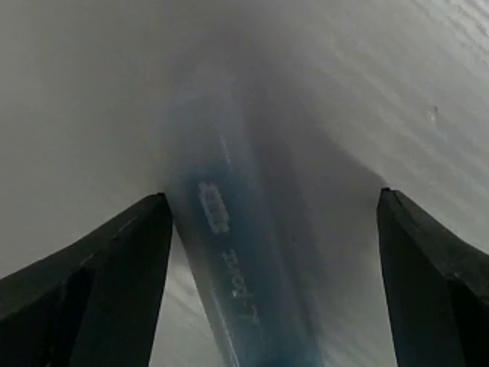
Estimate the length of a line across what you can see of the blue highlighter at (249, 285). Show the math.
Physical size ≈ 2.4 cm
Edges: (202, 301), (290, 273)
Apparent size = √((290 − 202)² + (301 − 273)²) = 92 px
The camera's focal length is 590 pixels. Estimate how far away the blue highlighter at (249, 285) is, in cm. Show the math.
Distance = focal length × physical size ÷ apparent size = 590 × 2.4 ÷ 92 = 15.4 cm
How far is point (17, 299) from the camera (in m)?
0.080
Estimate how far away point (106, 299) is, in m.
0.097
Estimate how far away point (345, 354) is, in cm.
16.1
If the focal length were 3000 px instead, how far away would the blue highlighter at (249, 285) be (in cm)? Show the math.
Distance = focal length × physical size ÷ apparent size = 3000 × 2.4 ÷ 92 = 78.3 cm
